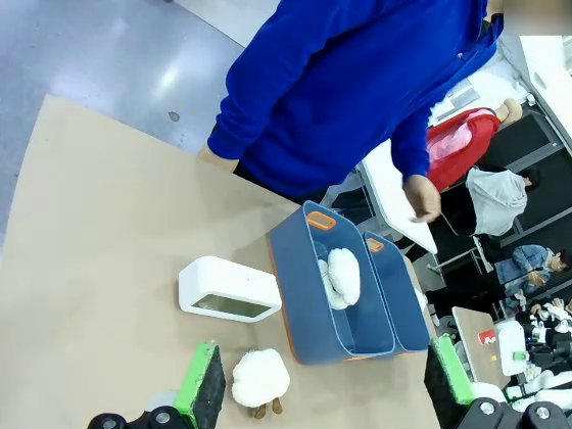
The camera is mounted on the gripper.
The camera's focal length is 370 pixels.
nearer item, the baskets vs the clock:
The clock.
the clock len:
13.8 centimetres.
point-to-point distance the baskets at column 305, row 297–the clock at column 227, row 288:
17.4 centimetres.
